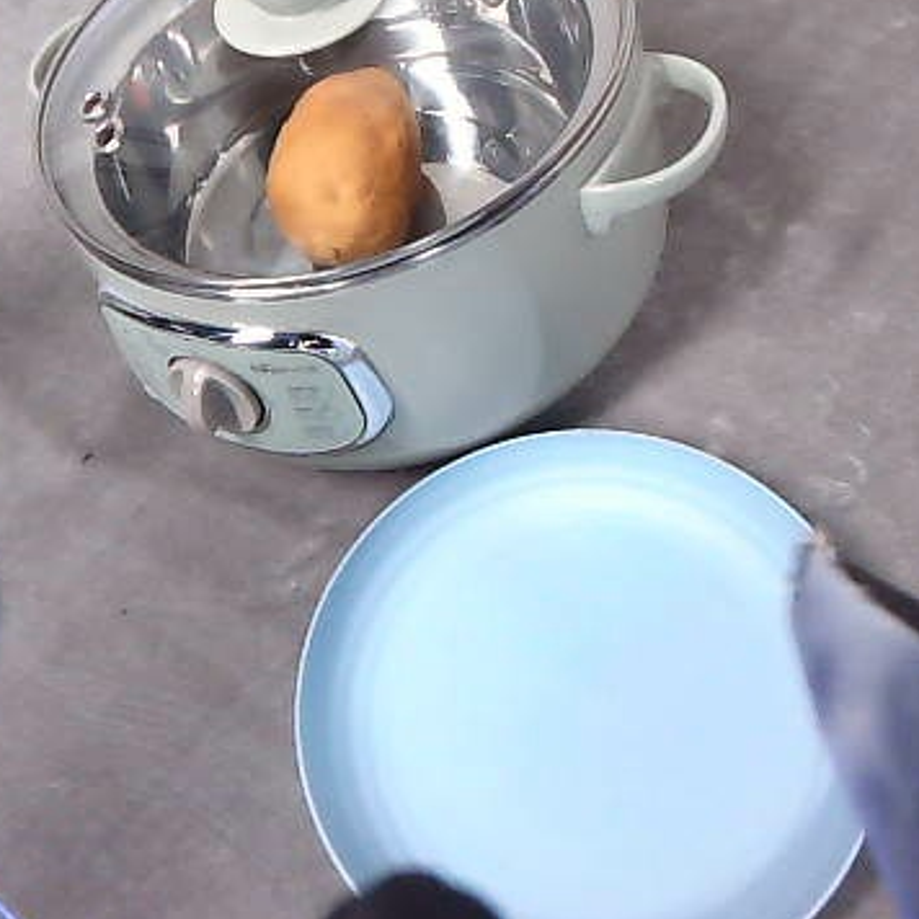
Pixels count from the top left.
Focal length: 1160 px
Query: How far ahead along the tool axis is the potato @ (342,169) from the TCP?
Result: About 13.7 in
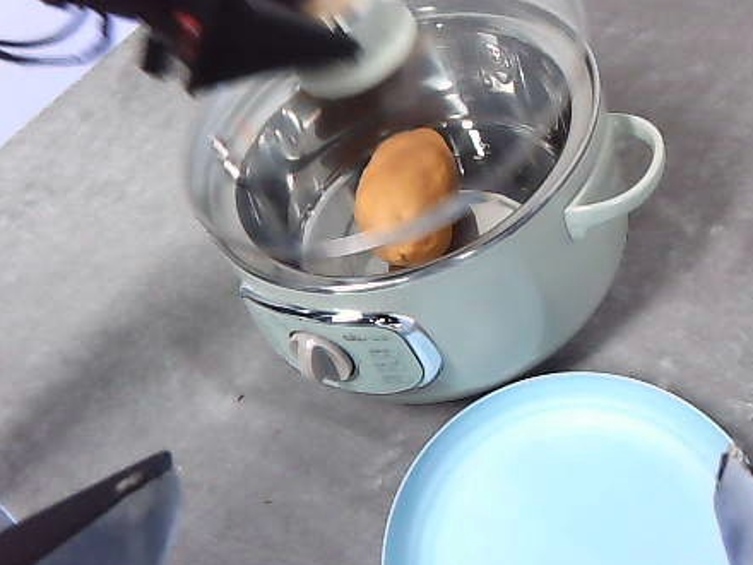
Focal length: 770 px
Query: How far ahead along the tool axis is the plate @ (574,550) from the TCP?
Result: About 8.6 in
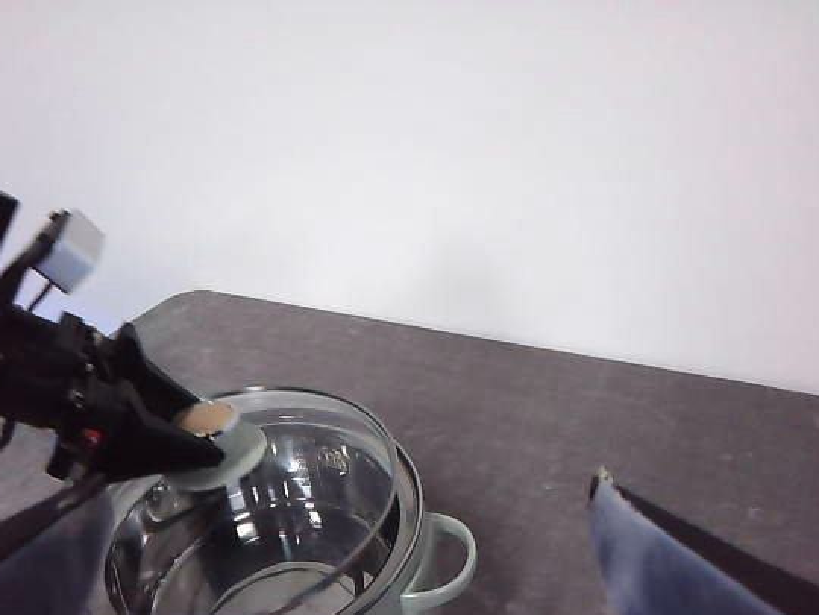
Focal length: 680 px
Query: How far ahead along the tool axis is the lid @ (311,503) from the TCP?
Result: About 14.1 in
